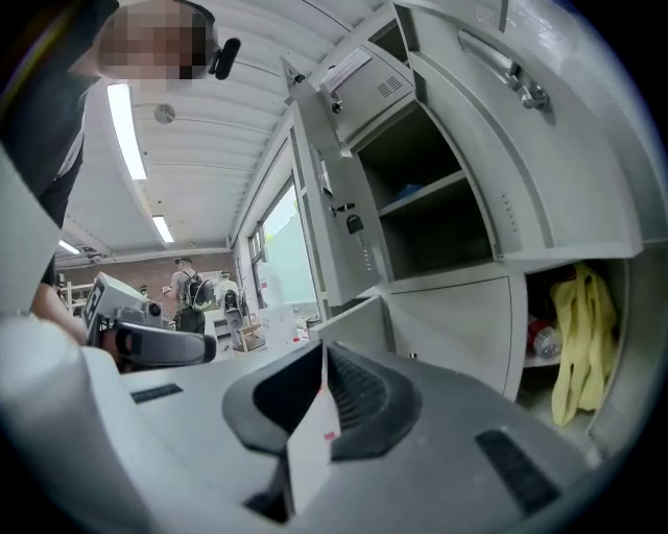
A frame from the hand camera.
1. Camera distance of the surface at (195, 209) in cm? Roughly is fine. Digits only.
248
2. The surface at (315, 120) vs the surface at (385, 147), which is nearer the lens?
surface at (315, 120)
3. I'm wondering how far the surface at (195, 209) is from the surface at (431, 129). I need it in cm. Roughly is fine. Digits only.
372
